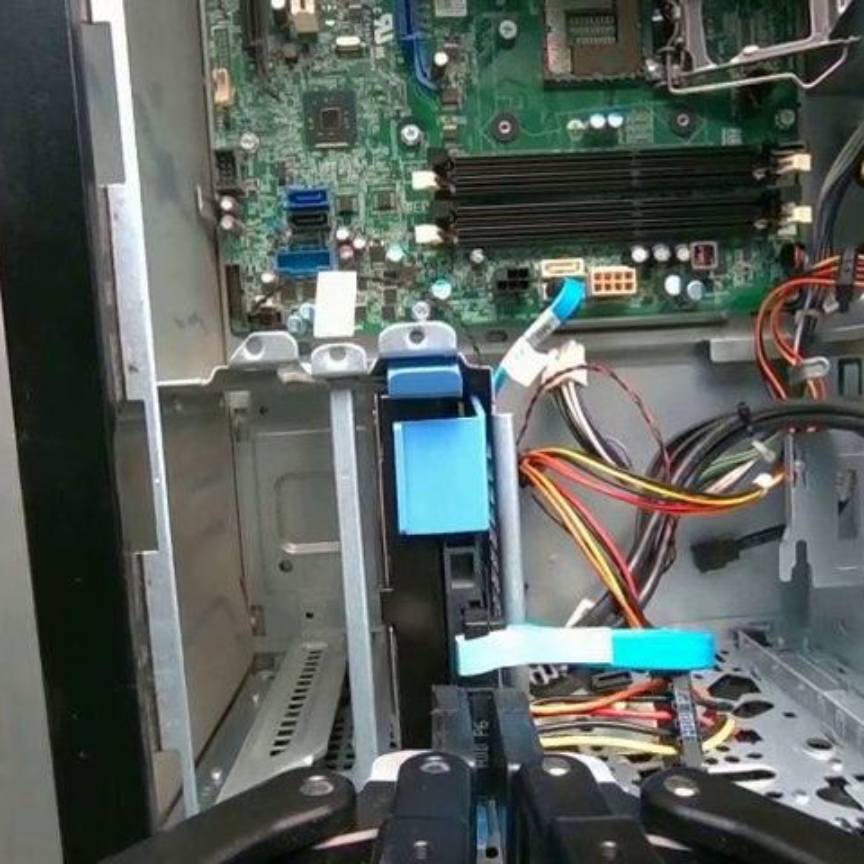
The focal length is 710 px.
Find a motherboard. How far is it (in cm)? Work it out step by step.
Pixel: (468, 153)
Edge pixels: (215, 167), (807, 167)
Span in pixels = 807 - 215 = 592 px
Physical span ≈ 23.6 cm
Depth = focal length * physical span / span in pixels = 710 * 23.6 / 592 = 28.3 cm
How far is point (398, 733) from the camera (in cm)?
17.1
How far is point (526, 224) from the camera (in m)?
0.291
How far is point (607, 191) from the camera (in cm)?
29.3
